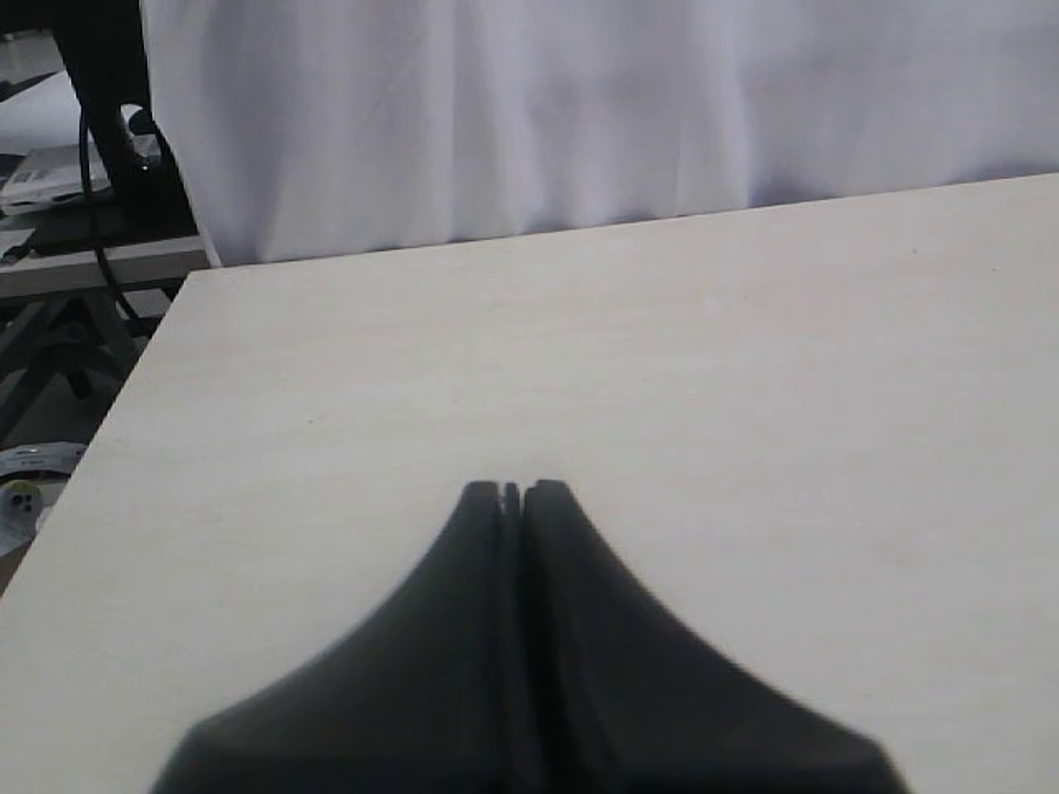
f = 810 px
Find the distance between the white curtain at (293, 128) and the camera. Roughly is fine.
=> 64 centimeters.
